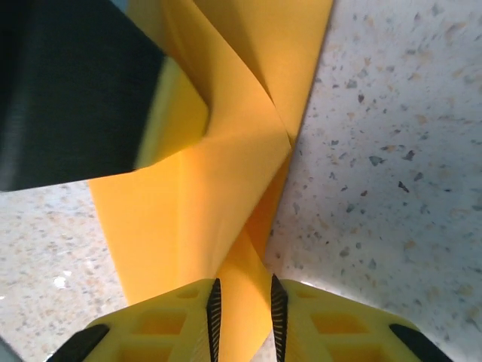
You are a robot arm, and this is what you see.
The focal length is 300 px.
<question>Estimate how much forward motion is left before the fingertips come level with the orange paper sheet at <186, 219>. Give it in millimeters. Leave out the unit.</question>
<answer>46</answer>
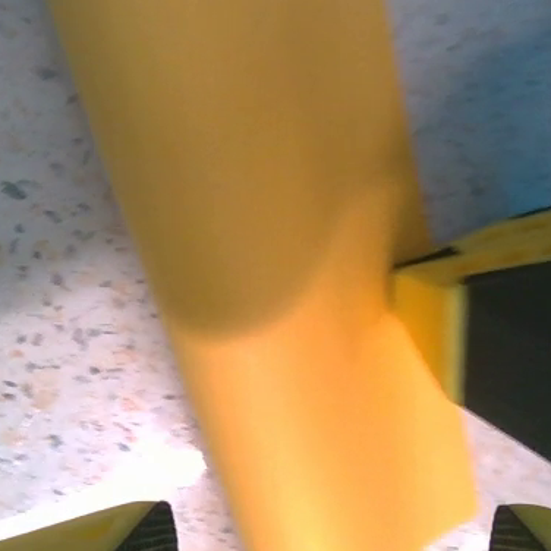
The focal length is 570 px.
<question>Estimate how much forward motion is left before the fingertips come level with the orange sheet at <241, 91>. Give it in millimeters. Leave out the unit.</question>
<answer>77</answer>
